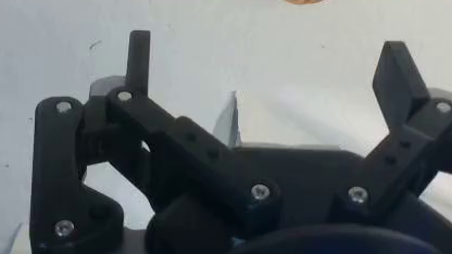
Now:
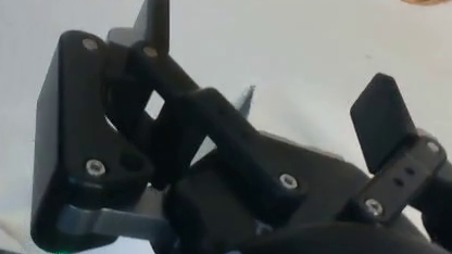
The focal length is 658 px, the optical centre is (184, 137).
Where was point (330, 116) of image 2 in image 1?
[315, 102]
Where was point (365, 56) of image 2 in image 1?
[321, 47]
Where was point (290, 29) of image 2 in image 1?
[243, 40]
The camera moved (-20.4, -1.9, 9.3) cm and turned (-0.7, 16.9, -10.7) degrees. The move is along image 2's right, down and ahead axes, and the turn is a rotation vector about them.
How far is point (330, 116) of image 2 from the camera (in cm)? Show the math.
Match in image 1: (315, 102)
Lens distortion: small
With the camera's turn undone = (315, 102) rotated by (0.7, -16.9, 10.7) degrees = (125, 101)
Parallax in x = 125 - 330 = -205 px
Pixels from centre = 125 - 184 = -59 px
Depth = (focal length * move right - pixels from centre * move ahead) / parallax = (658 * (-20.4) - (-59) * 9.3) / (-205) = (-13423.2 - (-548.7)) / (-205) = -12874.5 / (-205) = 62.8 cm
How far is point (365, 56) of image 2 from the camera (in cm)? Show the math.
Match in image 1: (321, 47)
Lens distortion: small
With the camera's turn undone = (321, 47) rotated by (0.7, -16.9, 10.7) degrees = (141, 49)
Parallax in x = 141 - 365 = -224 px
Pixels from centre = 141 - 184 = -43 px
Depth = (focal length * move right - pixels from centre * move ahead) / parallax = (658 * (-20.4) - (-43) * 9.3) / (-224) = (-13423.2 - (-399.9)) / (-224) = -13023.3 / (-224) = 58.1 cm
